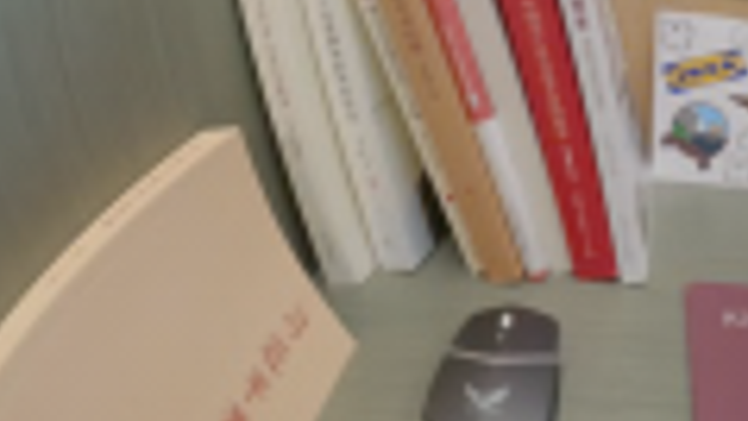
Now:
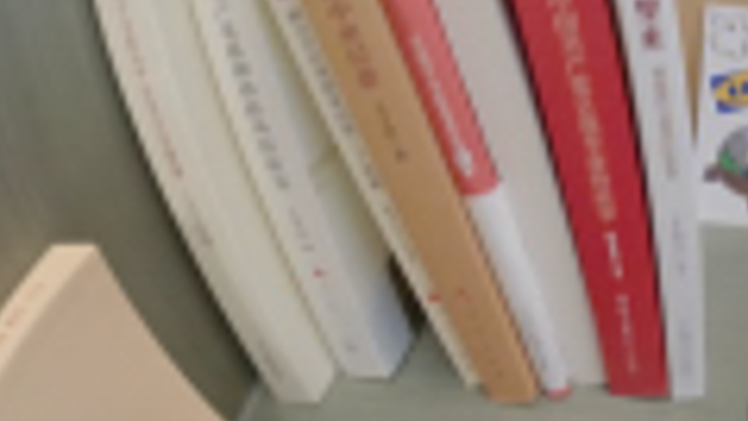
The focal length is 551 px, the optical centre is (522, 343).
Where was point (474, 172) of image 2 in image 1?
[478, 106]
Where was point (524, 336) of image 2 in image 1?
[511, 226]
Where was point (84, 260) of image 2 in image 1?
[229, 136]
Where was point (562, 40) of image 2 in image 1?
[530, 26]
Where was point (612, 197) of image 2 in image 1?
[565, 123]
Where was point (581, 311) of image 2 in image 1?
[550, 207]
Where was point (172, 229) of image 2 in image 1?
[271, 147]
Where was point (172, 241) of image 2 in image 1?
[270, 155]
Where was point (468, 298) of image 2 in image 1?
[473, 195]
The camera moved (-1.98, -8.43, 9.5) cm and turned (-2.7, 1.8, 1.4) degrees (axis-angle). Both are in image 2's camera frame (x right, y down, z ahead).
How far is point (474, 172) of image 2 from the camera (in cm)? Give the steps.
Match in image 1: (478, 106)
Lens distortion: too large to triangulate
Estimated depth ≈ 18.1 cm
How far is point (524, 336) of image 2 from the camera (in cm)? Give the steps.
Match in image 1: (511, 226)
Lens distortion: small
Without the rotation = (511, 226) rotated by (2.7, -1.8, -1.4) degrees = (490, 199)
Disparity in y = 199 - 336 = -137 px
Pixels from centre = 199 - 343 = -144 px
Depth = (focal length * move down - pixels from centre * move ahead) / disparity = (551 * (-8.43) - (-144) * 9.5) / (-137) = (-4644.93 - (-1368)) / (-137) = -3276.93 / (-137) = 23.9 cm
